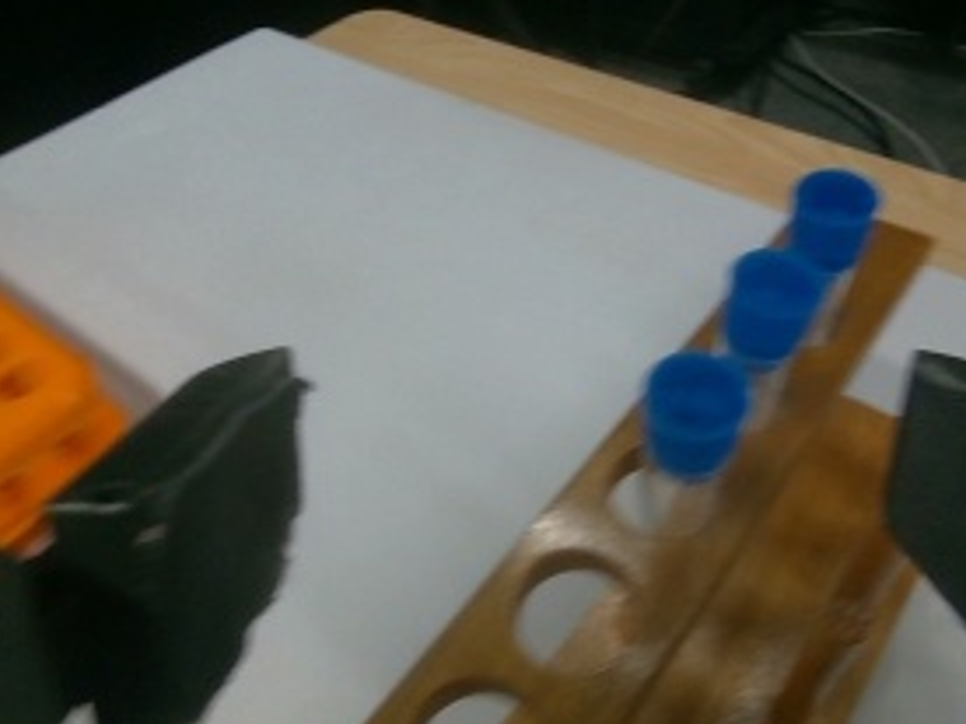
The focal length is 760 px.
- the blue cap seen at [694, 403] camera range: 4.7 inches
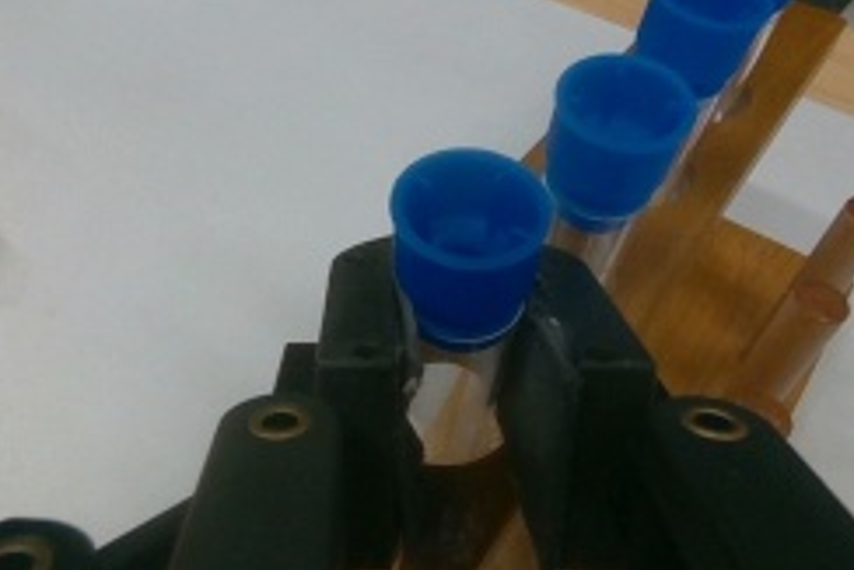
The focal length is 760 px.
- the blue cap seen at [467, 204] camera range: 3.2 inches
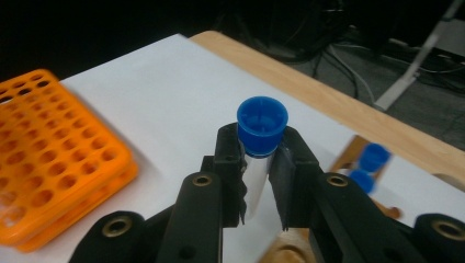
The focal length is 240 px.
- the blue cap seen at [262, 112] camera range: 3.2 inches
